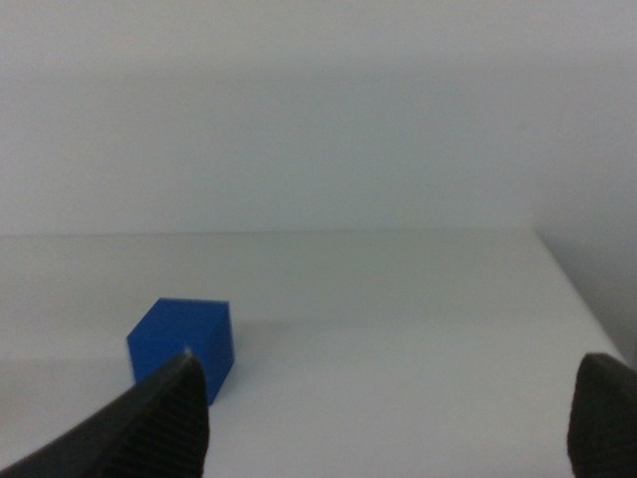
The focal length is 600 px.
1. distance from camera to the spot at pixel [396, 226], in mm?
662 mm or so.
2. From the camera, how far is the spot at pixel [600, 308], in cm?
It's roughly 69.8 cm from the lens.
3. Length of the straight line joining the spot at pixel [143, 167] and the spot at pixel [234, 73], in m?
Roughly 0.141 m in a straight line.
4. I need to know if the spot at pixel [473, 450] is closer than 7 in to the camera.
no
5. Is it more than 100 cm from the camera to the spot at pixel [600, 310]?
no
